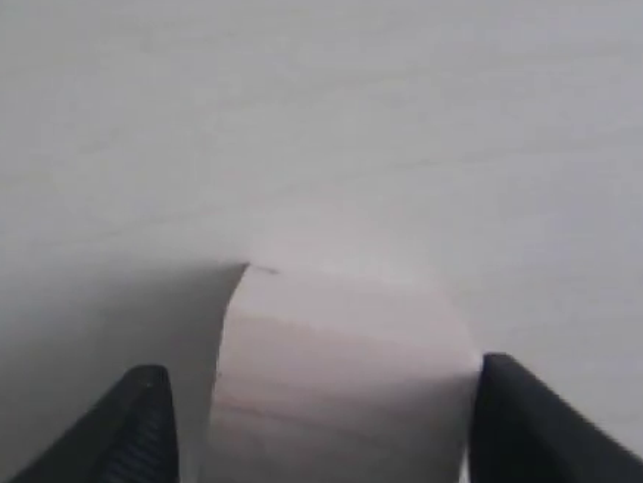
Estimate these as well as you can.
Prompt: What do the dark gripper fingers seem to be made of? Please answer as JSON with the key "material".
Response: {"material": "plastic or rubber"}

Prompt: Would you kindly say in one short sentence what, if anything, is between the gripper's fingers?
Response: A pale, pinkish-white, block-like object is between the gripper's fingers.

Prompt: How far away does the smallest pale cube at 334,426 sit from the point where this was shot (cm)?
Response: 11

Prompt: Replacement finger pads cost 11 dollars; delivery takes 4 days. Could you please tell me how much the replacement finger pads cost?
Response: 11 dollars

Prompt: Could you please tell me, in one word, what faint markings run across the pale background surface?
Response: Lines

